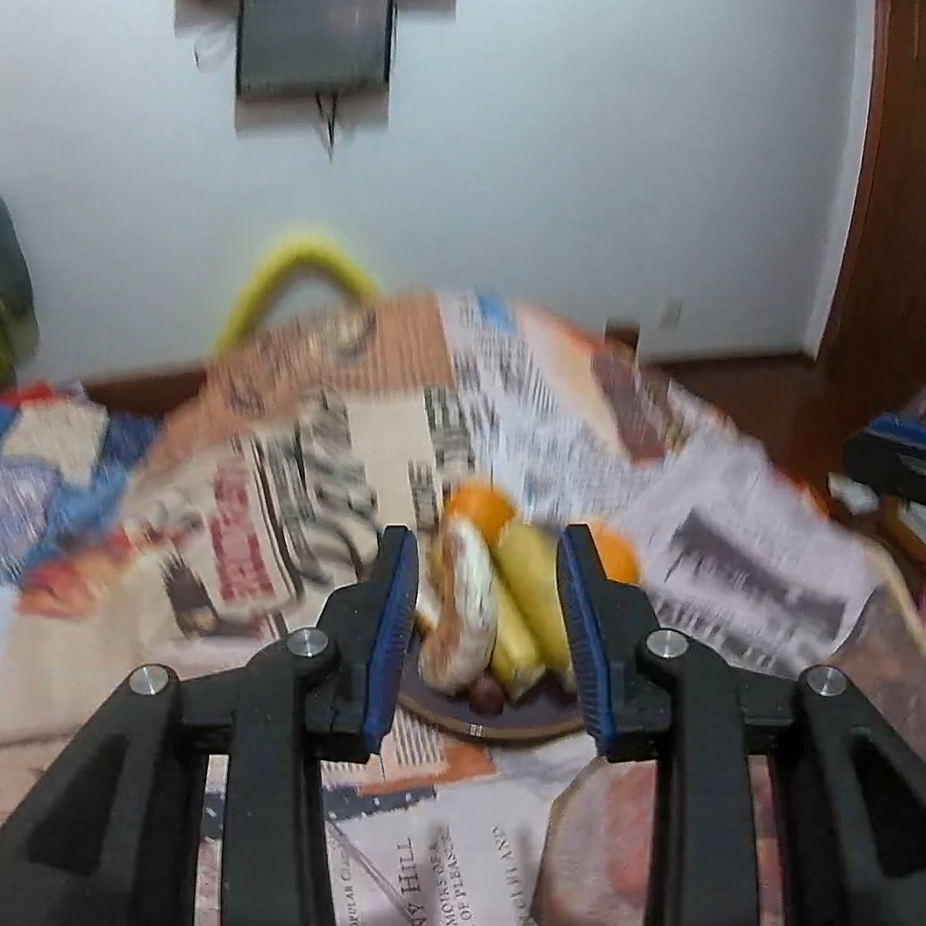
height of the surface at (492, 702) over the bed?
~0.6 inches
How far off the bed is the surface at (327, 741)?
~8.5 inches
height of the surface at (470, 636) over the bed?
~2.1 inches
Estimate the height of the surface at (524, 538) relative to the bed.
~2.5 inches
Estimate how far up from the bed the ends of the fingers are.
~7.8 inches
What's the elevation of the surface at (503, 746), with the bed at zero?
~0.0 inches
